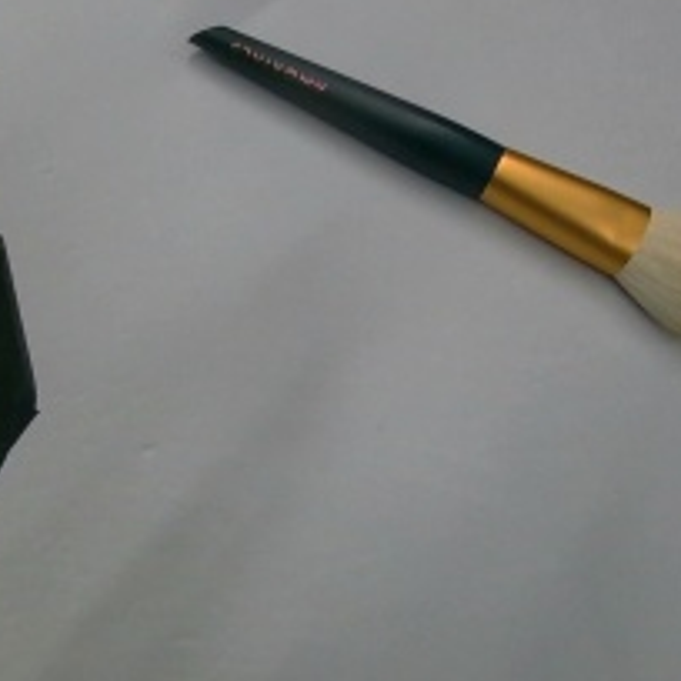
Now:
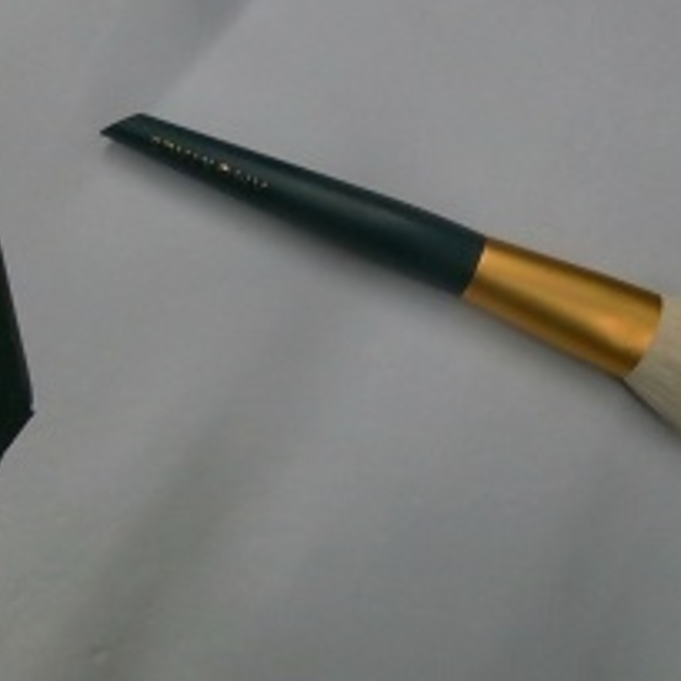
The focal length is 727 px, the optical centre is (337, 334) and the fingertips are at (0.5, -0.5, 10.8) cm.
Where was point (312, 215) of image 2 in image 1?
[361, 119]
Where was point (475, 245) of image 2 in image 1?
[494, 153]
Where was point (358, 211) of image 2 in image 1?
[400, 118]
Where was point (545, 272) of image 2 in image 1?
[553, 179]
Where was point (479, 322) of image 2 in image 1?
[493, 222]
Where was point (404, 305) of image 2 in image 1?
[430, 205]
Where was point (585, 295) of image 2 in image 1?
[586, 202]
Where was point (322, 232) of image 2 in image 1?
[367, 133]
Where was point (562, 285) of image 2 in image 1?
[567, 192]
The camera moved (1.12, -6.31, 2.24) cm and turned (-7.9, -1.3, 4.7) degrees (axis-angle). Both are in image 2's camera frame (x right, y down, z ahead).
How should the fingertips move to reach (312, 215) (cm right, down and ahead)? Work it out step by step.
Same point in image 1: (361, 119)
Lens distortion: small
With the camera's turn undone = (361, 119) rotated by (7.9, 1.3, -4.7) degrees = (356, 2)
Disparity in y = 2 - 215 = -213 px
Pixels from centre = 2 - 334 = -332 px
Depth = (focal length · move down - pixels from centre · move ahead) / disparity = (727 · (-6.31) - (-332) · 2.24) / (-213) = (-4587.37 - (-743.68)) / (-213) = -3843.69 / (-213) = 18.0 cm
Right of the camera = (x - centre x) · depth / focal length = (312 - 337) · 18.0 / 727 = -0.6 cm
Down from the camera = (y - centre y) · depth / focal length = (215 - 334) · 18.0 / 727 = -2.9 cm
From the fingertips = (right, down, depth) - fingertips = (-0.6, -2.9, 18.0) - (0.5, -0.5, 10.8) = (-1.1, -2.4, 7.2) cm
If I closed now, would that point be between the fingertips? no
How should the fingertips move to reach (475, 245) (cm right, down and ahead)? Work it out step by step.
Same point in image 1: (494, 153)
Lens distortion: small
With the camera's turn undone = (494, 153) rotated by (7.9, 1.3, -4.7) degrees = (499, 27)
Disparity in y = 27 - 245 = -218 px
Pixels from centre = 27 - 334 = -307 px
Depth = (focal length · move down - pixels from centre · move ahead) / disparity = (727 · (-6.31) - (-307) · 2.24) / (-218) = (-4587.37 - (-687.68)) / (-218) = -3899.69 / (-218) = 17.9 cm
Right of the camera = (x - centre x) · depth / focal length = (475 - 337) · 17.9 / 727 = 3.4 cm
Down from the camera = (y - centre y) · depth / focal length = (245 - 334) · 17.9 / 727 = -2.2 cm
From the fingertips = (right, down, depth) - fingertips = (3.4, -2.2, 17.9) - (0.5, -0.5, 10.8) = (2.9, -1.7, 7.1) cm
If I closed now, would that point be between the fingertips? no
